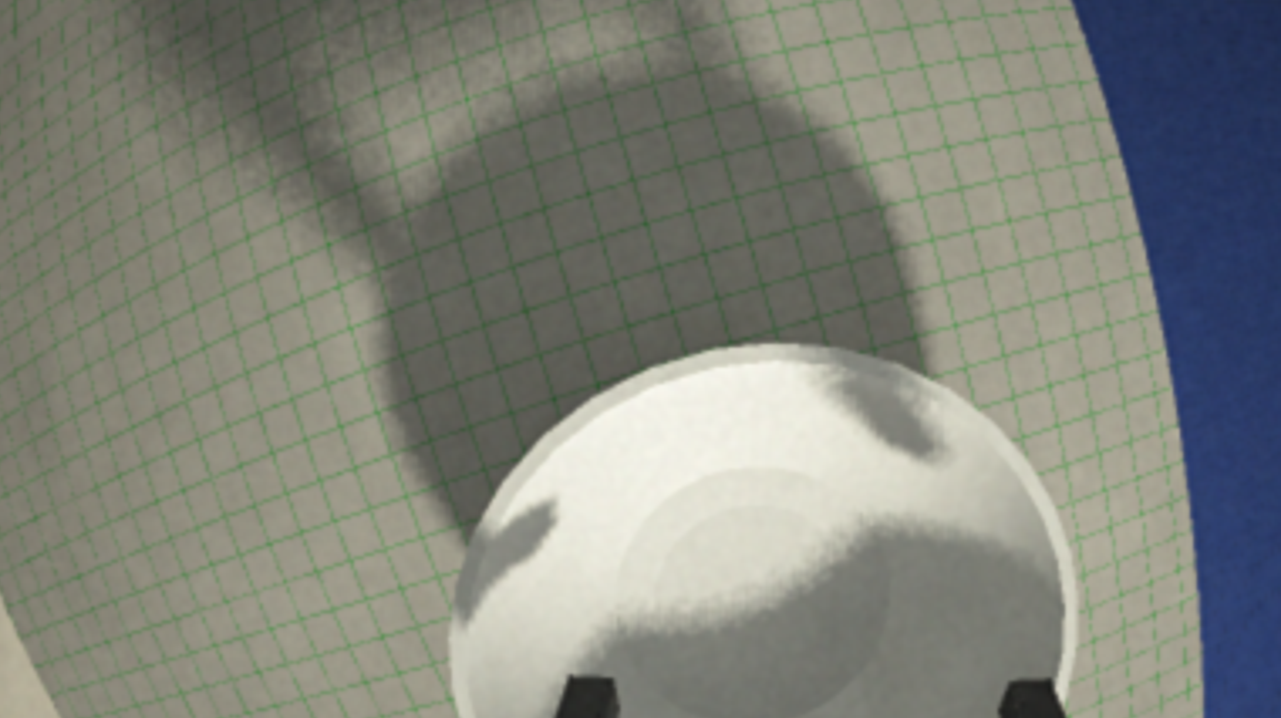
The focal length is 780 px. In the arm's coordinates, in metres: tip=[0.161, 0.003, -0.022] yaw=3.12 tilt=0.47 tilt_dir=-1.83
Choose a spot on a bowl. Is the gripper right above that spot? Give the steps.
Bowl: at (766, 625)
Going straight down, the gripper lands at: (778, 609)
Gap right in the image: about -0.003 m
Gap up in the image: about -0.004 m
Image right, in the arm's axes = (cos(yaw), sin(yaw)) = (cos(3.12), sin(3.12)) = (-1.000, 0.022)
Image up, in the arm's axes = (-sin(yaw), cos(yaw)) = (-0.022, -1.000)
Move = gap right * image right + gap up * image up = -0.003 * (-1.000, 0.022) + (-0.004) * (-0.022, -1.000) = (0.003, 0.004) m
Goal = tip + move = (0.161, 0.003) + (0.003, 0.004) = (0.164, 0.007) m
Length of the move = sqrt(0.003^2 + 0.004^2) = 0.005 m
Lined up (within 0.02 m)? 0.005 < 0.02, so yes
